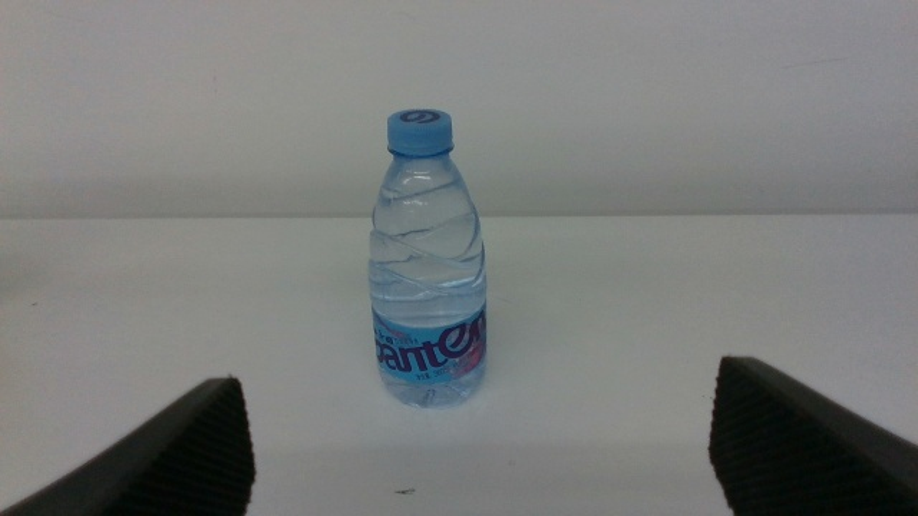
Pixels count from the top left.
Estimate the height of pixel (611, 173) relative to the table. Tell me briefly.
Relative to the table, the height of pixel (611, 173) is 2.5 centimeters.
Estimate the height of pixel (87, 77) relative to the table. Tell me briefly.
Relative to the table, the height of pixel (87, 77) is 11.8 centimeters.
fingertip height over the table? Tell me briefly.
The fingertips are 17.0 centimeters off the table.
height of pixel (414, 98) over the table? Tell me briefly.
Pixel (414, 98) is 9.8 centimeters above the table.
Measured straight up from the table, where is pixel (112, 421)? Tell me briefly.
Relative to the table, the height of pixel (112, 421) is 0.0 centimeters.
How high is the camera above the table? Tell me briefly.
The lens's height over the table is 25.7 centimeters.
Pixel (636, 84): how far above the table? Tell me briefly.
Pixel (636, 84) is 10.8 centimeters above the table.
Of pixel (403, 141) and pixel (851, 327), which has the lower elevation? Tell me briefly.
Of pixel (403, 141) and pixel (851, 327), pixel (851, 327) is lower.
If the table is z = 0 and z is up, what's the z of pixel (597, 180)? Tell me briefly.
Pixel (597, 180) is 1.8 centimeters above the table.
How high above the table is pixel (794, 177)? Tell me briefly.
Relative to the table, the height of pixel (794, 177) is 2.0 centimeters.
